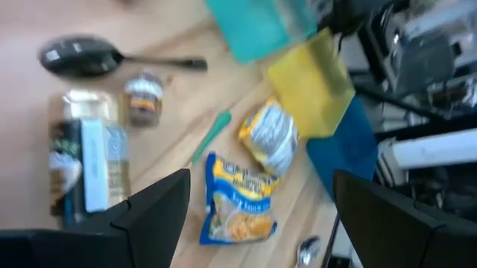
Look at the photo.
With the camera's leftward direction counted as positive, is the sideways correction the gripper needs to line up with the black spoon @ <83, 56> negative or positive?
positive

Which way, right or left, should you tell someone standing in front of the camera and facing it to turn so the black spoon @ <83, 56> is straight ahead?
right

